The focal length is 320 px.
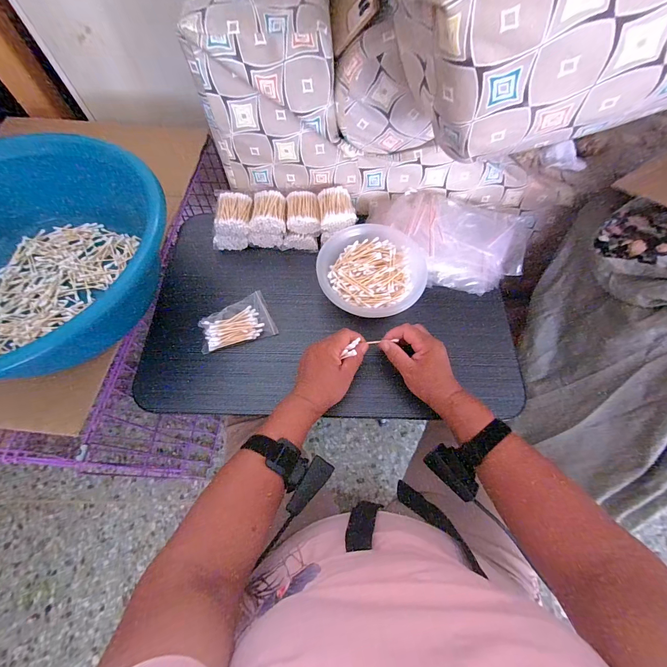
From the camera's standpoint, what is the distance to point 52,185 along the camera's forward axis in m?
0.527

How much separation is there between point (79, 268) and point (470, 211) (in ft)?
2.203

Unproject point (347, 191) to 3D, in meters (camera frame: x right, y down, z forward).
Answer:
(0.024, -0.252, 0.567)

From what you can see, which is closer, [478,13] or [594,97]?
[478,13]

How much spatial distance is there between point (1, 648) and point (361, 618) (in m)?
0.987

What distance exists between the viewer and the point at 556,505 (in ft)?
1.054

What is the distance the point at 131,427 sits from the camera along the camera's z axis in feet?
2.948

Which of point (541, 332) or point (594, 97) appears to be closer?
point (594, 97)

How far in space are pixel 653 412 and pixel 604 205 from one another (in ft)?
1.153

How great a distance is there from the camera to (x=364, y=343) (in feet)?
1.477

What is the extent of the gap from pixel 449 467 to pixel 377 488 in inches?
19.71

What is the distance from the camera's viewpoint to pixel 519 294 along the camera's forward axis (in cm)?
69.9

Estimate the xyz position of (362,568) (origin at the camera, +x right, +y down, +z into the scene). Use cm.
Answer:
(2.6, 20.8, 28.3)

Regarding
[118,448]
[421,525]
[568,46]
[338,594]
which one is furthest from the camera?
[118,448]

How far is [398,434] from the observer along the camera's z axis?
920 millimetres

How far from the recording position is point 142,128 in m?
0.733

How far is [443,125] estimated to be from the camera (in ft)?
1.180

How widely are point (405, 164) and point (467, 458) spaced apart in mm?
462

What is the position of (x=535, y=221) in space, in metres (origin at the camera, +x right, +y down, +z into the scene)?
(0.411, -0.228, 0.652)

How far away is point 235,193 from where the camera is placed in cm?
55.0

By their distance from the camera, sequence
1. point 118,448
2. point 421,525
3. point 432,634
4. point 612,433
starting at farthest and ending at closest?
point 118,448 → point 612,433 → point 421,525 → point 432,634

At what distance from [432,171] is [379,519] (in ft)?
1.756

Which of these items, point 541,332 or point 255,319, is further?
point 541,332
